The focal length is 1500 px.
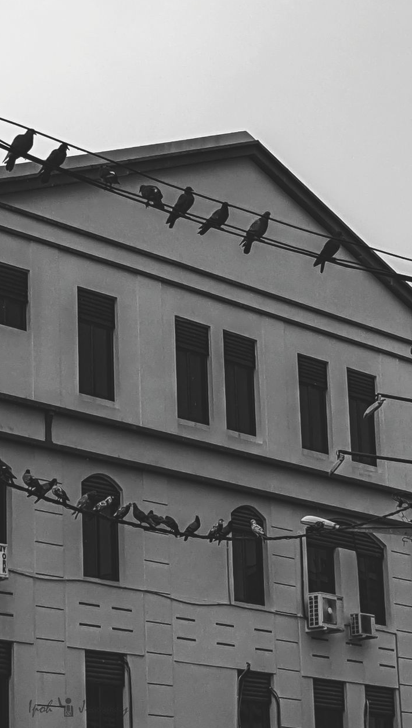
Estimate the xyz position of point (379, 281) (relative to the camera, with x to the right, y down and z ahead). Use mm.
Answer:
(3500, -1671, 30215)

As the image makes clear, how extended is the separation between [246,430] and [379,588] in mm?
4300

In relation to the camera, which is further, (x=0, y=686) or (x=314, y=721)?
(x=314, y=721)

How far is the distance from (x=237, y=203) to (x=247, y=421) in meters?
4.13

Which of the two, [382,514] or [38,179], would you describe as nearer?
[38,179]

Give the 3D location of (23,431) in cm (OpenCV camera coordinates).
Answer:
(-280, 104, 2296)

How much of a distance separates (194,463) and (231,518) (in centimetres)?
124

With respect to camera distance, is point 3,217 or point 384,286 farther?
point 384,286

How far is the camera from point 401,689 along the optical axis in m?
27.9

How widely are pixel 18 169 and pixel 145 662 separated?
8.06m

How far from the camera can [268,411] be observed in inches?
1068

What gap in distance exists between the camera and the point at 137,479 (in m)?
24.5

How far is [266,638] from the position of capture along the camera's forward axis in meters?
25.7

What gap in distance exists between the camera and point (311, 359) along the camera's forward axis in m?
28.4

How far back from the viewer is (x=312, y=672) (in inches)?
1035

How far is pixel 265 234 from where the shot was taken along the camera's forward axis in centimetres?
2815

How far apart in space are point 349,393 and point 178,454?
513 centimetres

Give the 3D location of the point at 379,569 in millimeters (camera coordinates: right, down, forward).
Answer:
(3316, 3914, 28532)

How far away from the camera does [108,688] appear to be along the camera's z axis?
23.3m

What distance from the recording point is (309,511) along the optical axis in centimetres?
2728

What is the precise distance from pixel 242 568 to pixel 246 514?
38.1 inches
